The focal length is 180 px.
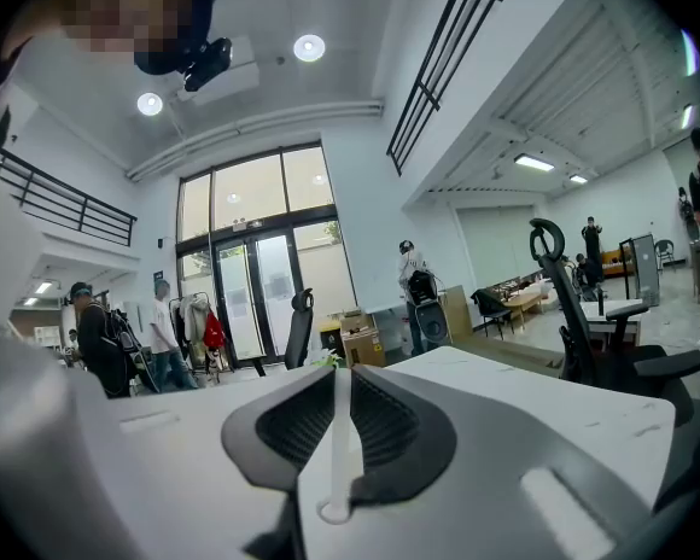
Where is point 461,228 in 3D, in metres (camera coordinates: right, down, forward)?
(2.163, -0.983, 3.159)

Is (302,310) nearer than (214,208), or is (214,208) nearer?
(302,310)

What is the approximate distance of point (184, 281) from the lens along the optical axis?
2.980m

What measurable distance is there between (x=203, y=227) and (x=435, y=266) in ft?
15.250

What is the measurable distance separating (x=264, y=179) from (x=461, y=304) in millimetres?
4539

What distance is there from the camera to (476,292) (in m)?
2.756

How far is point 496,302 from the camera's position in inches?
99.34

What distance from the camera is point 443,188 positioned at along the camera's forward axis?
3.093 m

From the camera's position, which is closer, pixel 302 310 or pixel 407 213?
pixel 302 310

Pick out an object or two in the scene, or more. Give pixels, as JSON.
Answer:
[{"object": "thin white straw", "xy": [340, 455]}, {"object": "glass doors", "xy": [235, 303]}]

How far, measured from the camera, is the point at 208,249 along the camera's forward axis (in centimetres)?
306.3

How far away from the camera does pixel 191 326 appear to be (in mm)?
2334

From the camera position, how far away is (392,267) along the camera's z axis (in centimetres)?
307.1

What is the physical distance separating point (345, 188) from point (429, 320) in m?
2.684

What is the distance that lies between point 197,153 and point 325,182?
304.8 cm

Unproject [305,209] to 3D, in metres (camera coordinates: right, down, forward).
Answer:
(-0.831, -1.342, 3.264)

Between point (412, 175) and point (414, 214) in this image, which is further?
point (414, 214)

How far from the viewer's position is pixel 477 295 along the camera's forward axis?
107.51 inches
